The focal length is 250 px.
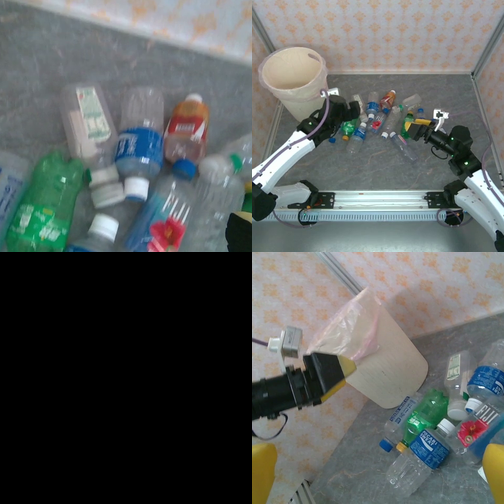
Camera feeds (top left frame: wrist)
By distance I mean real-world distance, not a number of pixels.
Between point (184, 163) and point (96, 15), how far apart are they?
35.0cm

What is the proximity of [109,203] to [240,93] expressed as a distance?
1.278ft

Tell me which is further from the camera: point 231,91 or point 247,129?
point 231,91

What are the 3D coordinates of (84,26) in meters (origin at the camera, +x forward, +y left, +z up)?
(0.480, 0.081, 0.189)

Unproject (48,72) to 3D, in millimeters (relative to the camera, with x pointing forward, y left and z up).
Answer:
(400, 127, 87)

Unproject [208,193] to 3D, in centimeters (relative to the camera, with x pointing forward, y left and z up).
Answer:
(34.1, -10.7, -8.8)

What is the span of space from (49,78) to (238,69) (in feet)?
1.367

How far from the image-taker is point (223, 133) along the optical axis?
476 mm

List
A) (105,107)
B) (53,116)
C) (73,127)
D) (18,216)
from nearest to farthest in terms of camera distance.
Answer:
1. (18,216)
2. (73,127)
3. (105,107)
4. (53,116)

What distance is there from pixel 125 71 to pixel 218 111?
0.194 m

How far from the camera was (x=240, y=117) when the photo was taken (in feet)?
1.684

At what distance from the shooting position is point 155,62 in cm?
50.2

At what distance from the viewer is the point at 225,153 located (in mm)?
399

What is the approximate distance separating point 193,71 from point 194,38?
0.352 ft

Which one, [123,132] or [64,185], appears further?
[123,132]

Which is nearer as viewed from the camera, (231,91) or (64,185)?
(64,185)

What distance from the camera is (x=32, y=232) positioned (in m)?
0.232

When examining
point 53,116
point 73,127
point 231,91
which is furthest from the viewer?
point 231,91

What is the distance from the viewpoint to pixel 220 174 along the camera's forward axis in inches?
14.32

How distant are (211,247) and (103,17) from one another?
455 millimetres

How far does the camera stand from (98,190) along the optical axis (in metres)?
0.300

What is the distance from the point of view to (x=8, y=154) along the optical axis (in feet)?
0.864

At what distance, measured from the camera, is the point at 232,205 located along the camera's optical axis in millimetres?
337
